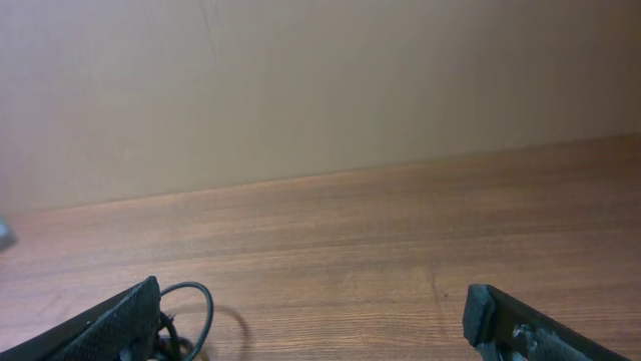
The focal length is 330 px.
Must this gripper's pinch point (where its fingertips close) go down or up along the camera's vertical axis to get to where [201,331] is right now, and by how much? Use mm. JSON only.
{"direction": "down", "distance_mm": 123}

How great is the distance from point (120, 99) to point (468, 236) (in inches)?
25.10

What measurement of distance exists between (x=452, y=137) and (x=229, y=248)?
17.41 inches

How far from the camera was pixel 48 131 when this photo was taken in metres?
0.649

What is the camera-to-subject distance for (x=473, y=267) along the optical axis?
1.159ft

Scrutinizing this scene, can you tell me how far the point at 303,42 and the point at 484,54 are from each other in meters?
0.305

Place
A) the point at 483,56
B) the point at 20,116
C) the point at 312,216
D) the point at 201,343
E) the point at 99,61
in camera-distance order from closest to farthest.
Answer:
the point at 201,343, the point at 312,216, the point at 483,56, the point at 99,61, the point at 20,116

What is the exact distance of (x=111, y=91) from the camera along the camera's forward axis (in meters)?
0.605

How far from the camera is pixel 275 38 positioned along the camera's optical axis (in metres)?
0.550

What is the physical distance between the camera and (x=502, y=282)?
12.90 inches

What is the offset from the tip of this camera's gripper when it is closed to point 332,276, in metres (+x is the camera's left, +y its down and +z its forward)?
(-0.017, 0.077, 0.282)

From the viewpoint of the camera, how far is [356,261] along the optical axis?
39.3cm

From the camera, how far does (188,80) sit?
58.8cm

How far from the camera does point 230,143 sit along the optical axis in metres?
0.638

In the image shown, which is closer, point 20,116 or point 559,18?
point 559,18

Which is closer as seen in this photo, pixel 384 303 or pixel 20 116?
pixel 384 303

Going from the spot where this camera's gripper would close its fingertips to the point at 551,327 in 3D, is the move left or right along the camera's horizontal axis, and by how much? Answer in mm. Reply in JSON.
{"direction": "right", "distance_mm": 49}

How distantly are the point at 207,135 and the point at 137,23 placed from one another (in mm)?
220

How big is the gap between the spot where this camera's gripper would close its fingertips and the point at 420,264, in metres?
0.307

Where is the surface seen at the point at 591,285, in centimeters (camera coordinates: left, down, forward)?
(-26.1, 10.0, 30.6)

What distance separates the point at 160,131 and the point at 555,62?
2.373ft

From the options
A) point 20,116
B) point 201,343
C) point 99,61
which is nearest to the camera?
point 201,343

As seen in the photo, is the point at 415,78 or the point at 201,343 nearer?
the point at 201,343

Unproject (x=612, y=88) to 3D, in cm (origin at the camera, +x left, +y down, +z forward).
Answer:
(-51.1, -15.7, 55.7)

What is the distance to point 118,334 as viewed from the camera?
2.98 inches

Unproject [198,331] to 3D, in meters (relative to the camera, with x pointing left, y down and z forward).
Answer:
(0.123, 0.158, 0.336)

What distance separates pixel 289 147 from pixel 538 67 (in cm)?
45.7
